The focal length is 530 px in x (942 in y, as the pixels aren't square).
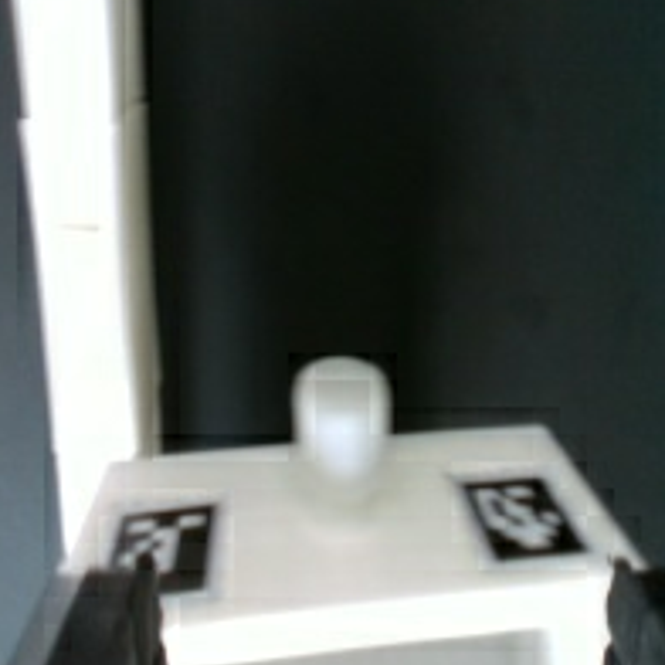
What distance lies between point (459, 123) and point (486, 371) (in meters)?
0.050

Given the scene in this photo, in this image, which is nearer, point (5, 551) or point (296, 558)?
point (296, 558)

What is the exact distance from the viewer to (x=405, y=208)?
0.565 ft

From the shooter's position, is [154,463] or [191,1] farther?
[191,1]

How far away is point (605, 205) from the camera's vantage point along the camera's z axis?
0.178 m

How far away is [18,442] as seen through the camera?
176 millimetres

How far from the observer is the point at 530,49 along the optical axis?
0.166 m

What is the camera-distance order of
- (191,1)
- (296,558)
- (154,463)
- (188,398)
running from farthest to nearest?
1. (188,398)
2. (191,1)
3. (154,463)
4. (296,558)

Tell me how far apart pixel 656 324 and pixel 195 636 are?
0.169 meters

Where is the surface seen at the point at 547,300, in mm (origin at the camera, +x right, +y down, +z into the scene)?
(74, -6, 182)

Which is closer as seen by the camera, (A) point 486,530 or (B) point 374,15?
(A) point 486,530

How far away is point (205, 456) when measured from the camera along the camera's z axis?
0.130m

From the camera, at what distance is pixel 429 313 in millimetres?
180

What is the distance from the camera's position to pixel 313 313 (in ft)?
0.579

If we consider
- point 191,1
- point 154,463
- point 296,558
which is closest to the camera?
point 296,558

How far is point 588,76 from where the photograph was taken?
16.9cm

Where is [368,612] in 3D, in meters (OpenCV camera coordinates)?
(0.006, 0.029, 0.097)

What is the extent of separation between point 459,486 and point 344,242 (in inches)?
2.70

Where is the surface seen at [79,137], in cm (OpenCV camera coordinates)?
(-6.0, -2.6, 13.0)

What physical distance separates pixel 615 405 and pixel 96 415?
172 millimetres

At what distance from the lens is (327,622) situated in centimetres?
9.7
